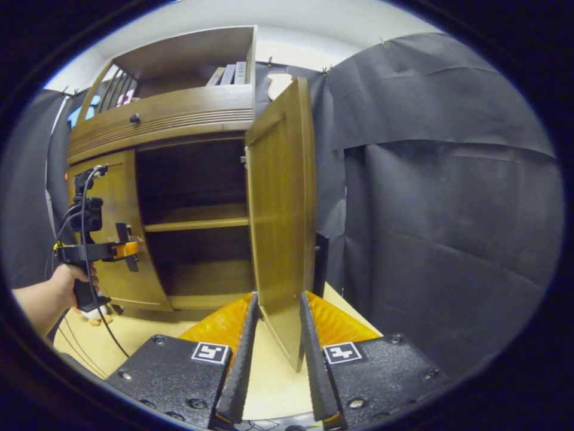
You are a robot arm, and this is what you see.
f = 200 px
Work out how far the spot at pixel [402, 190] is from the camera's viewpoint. approximately 651 mm
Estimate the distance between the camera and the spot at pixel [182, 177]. approximately 620 mm
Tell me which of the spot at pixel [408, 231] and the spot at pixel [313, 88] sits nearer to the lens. the spot at pixel [408, 231]
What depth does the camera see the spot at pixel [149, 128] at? approximately 309 mm
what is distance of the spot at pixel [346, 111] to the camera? approximately 889 mm
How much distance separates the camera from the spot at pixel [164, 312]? approximately 511 mm
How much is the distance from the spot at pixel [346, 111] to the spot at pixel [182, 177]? approximately 915 mm
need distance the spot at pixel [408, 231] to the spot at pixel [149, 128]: approximately 903 mm
